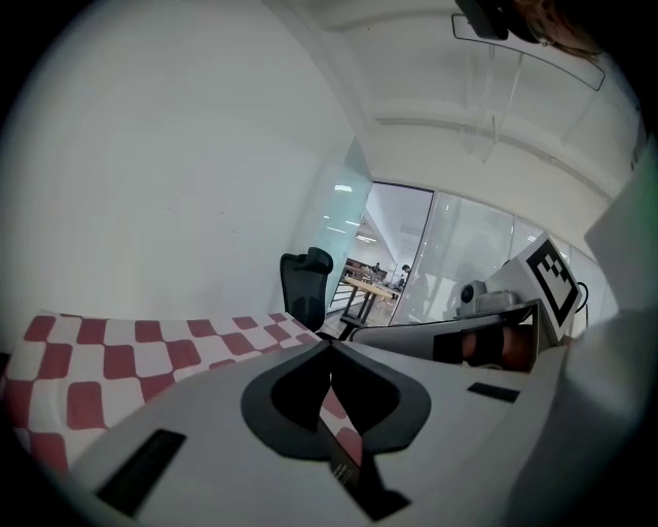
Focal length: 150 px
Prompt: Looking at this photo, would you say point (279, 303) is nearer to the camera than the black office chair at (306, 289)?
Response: No

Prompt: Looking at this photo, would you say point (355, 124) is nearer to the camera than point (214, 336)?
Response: No

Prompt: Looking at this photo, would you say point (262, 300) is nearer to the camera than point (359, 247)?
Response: Yes

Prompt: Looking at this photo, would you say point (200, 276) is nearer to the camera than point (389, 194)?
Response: Yes

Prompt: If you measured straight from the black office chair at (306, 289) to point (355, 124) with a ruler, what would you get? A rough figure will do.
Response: Roughly 2.1 meters.

